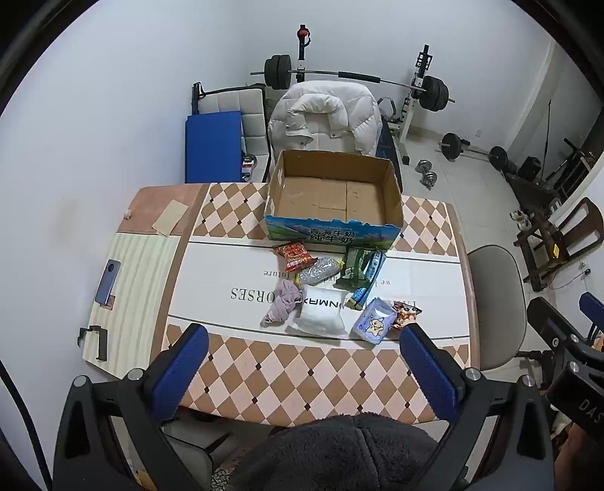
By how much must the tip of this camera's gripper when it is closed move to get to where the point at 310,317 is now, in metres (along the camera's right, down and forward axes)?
(0.013, 0.095, 0.355)

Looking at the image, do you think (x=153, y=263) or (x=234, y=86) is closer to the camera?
(x=153, y=263)

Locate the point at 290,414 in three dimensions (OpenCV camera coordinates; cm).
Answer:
(-3.1, 35.2, 43.6)

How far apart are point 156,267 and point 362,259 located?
1.938 feet

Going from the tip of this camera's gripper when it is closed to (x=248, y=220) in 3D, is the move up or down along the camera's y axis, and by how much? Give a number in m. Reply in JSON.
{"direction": "up", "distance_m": 0.145}

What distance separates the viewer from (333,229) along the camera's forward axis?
1.823 ft

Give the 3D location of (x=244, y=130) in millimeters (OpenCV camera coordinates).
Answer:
(-331, -705, 1128)

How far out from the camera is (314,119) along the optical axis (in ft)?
3.476

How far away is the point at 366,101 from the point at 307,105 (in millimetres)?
312

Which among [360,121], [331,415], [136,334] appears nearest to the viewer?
[331,415]

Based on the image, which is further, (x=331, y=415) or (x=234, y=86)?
(x=234, y=86)

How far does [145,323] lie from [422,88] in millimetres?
2267

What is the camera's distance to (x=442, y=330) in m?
0.516

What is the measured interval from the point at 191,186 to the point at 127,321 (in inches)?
20.08

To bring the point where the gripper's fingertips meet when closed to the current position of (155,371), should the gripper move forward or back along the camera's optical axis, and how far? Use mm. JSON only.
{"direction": "back", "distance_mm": 55}

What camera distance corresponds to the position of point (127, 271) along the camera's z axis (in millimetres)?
589

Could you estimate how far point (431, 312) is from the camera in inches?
21.28

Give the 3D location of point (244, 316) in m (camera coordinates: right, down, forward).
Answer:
(-0.145, 0.145, 0.541)

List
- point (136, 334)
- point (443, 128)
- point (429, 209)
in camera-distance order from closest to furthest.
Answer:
1. point (136, 334)
2. point (429, 209)
3. point (443, 128)

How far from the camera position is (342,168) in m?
0.682

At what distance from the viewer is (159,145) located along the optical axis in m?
0.809

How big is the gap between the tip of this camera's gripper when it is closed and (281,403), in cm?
43.6

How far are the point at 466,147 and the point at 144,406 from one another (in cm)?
309.3

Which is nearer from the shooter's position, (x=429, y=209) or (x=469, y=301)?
(x=469, y=301)

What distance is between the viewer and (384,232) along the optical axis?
1.790 feet

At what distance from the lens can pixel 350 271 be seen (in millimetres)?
552

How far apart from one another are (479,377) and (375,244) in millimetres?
553
